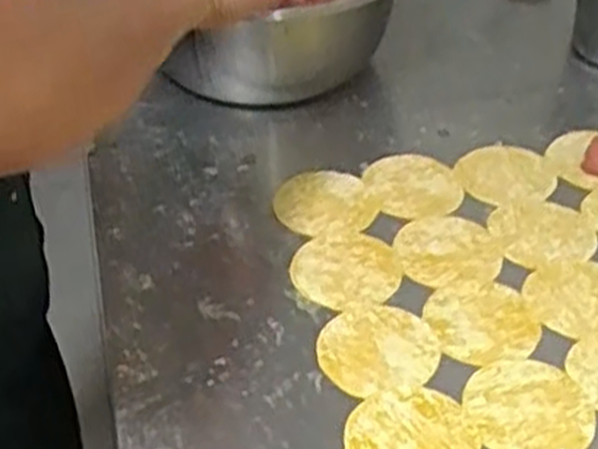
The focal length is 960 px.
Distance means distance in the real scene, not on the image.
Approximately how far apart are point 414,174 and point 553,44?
33.4 centimetres

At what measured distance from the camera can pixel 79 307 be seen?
4.700 ft

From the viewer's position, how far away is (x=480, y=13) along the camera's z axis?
1.042 m

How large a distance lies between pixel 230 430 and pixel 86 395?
0.971 m

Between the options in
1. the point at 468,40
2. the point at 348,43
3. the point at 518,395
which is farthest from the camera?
the point at 468,40

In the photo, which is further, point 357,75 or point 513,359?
point 357,75

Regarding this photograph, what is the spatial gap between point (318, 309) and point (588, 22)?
443 millimetres

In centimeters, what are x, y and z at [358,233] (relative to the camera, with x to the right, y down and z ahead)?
(4.6, 0.7, 73.3)

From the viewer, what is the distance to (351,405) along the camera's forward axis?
61.9cm

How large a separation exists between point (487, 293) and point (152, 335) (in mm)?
241

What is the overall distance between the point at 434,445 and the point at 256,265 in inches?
7.68

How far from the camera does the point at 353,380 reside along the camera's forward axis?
63.4 cm

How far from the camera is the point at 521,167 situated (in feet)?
2.601

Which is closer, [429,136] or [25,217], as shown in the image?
[25,217]

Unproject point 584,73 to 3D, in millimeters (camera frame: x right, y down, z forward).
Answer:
(280, -148, 936)

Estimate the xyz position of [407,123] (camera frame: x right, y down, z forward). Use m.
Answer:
(0.097, -0.090, 0.855)

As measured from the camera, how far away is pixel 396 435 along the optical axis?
59.8cm

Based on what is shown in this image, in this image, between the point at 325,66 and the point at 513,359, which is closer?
the point at 513,359

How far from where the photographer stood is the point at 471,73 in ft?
3.366

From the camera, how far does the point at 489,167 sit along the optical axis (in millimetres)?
793

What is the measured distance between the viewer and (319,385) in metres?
0.630

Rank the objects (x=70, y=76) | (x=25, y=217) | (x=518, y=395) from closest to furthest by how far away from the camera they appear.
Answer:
(x=70, y=76) < (x=518, y=395) < (x=25, y=217)

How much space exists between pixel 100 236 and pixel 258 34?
0.204 m
